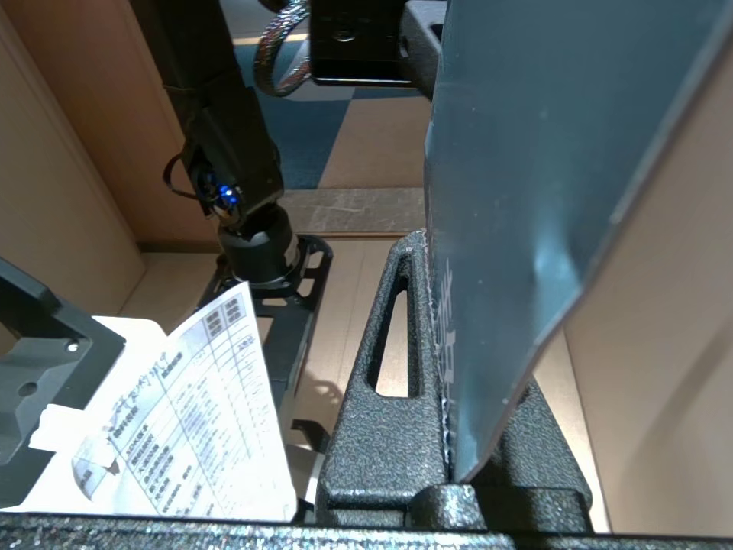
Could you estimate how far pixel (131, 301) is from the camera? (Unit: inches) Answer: 56.4
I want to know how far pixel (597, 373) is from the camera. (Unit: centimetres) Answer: 92.0
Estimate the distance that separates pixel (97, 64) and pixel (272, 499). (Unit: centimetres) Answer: 111.3
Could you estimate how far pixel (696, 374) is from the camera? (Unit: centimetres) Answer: 55.3
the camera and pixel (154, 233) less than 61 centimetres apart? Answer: no
